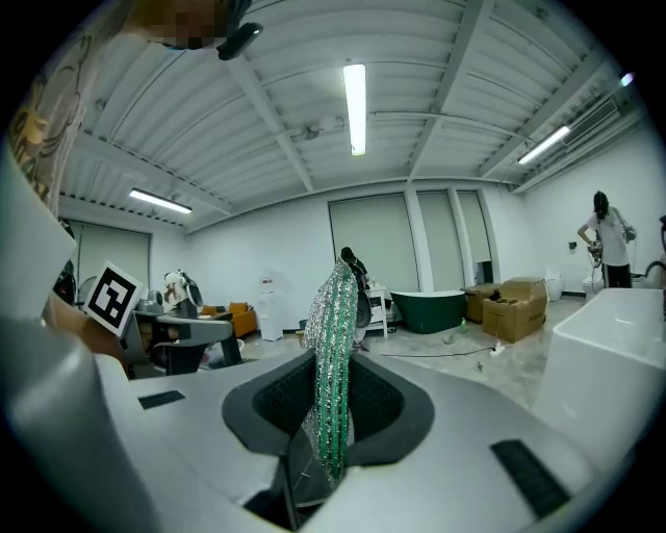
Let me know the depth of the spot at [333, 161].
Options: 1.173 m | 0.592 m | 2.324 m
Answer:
2.324 m
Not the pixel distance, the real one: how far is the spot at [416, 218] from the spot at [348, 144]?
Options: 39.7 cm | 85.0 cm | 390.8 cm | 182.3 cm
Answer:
182.3 cm
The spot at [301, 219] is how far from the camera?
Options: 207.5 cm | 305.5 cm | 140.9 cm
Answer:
305.5 cm
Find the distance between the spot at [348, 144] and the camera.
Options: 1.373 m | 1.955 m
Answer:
1.955 m
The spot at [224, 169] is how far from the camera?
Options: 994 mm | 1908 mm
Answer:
1908 mm
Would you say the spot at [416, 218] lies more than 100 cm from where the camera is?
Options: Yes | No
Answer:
Yes
